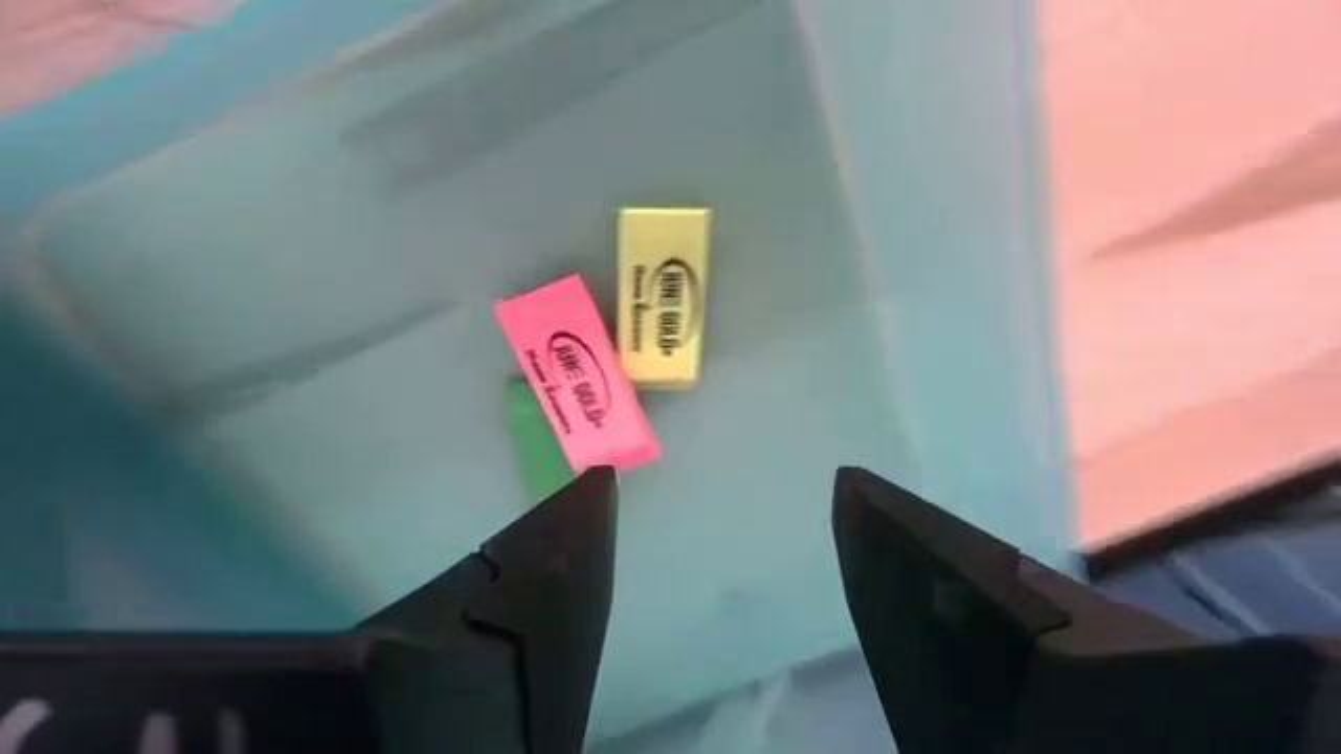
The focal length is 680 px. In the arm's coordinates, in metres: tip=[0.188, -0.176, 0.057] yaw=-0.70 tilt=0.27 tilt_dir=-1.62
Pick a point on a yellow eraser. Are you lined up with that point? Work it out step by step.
Yellow eraser: at (663, 294)
Going straight down, the gripper lands at: (673, 321)
Gap right in the picture ≈ -0.002 m
Gap up in the picture ≈ 0.007 m
Picture right, in the arm's axes = (cos(yaw), sin(yaw)) = (cos(-0.70), sin(-0.70)) = (0.765, -0.644)
Picture up, in the arm's axes = (-sin(yaw), cos(yaw)) = (0.644, 0.765)
Move = gap right × picture right + gap up × picture up = -0.002 × (0.765, -0.644) + 0.007 × (0.644, 0.765) = (0.003, 0.007) m
Target = tip + move = (0.188, -0.176) + (0.003, 0.007) = (0.191, -0.169) m
Distance to move = √(0.003² + 0.007²) = 0.008 m
Lined up (within 0.02 m)? 0.008 < 0.02, so yes
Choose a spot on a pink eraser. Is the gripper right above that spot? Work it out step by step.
Pink eraser: at (577, 375)
Going straight down, the gripper lands at: (673, 321)
Gap right in the picture ≈ -0.024 m
Gap up in the picture ≈ -0.011 m
Picture right, in the arm's axes = (cos(yaw), sin(yaw)) = (cos(-0.70), sin(-0.70)) = (0.765, -0.644)
Picture up, in the arm's axes = (-sin(yaw), cos(yaw)) = (0.644, 0.765)
Move = gap right × picture right + gap up × picture up = -0.024 × (0.765, -0.644) + (-0.011) × (0.644, 0.765) = (-0.025, 0.007) m
Target = tip + move = (0.188, -0.176) + (-0.025, 0.007) = (0.163, -0.169) m
Distance to move = √((-0.025)² + 0.007²) = 0.026 m
Lined up (within 0.02 m)? 0.026 ≥ 0.02, so no
